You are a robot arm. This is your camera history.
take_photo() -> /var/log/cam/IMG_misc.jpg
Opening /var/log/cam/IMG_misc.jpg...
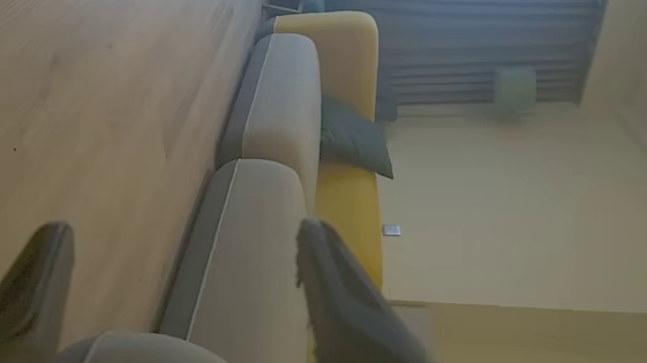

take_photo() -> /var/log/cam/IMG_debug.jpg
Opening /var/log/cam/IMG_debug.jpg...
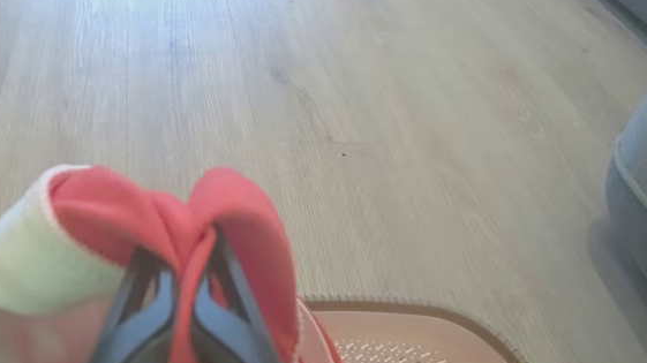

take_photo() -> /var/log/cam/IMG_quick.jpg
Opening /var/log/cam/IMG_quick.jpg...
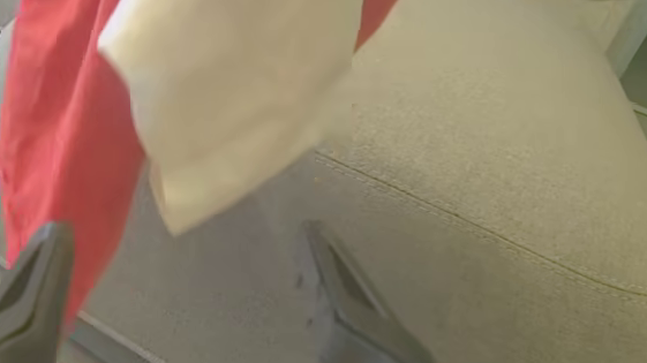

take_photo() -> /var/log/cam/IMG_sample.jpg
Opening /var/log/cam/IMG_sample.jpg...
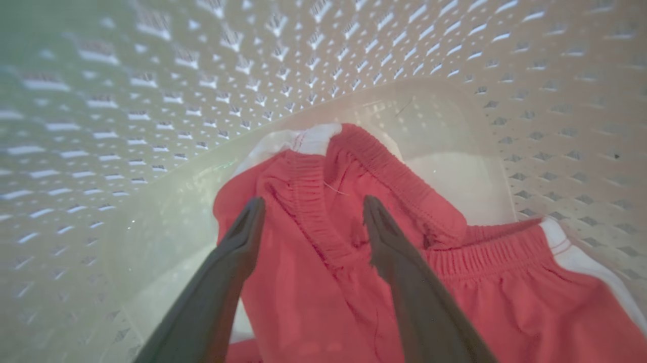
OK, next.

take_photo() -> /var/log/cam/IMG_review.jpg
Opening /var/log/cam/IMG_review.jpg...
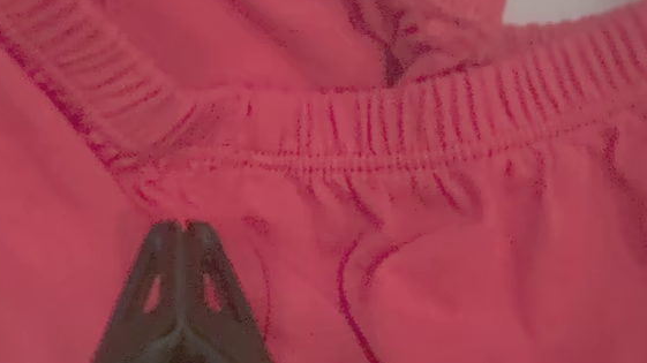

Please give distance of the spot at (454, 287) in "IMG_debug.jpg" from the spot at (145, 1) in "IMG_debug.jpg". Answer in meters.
0.73 m.
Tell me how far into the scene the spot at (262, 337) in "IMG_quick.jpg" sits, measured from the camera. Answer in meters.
0.41 m.
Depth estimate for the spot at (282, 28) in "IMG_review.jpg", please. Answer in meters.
0.13 m.
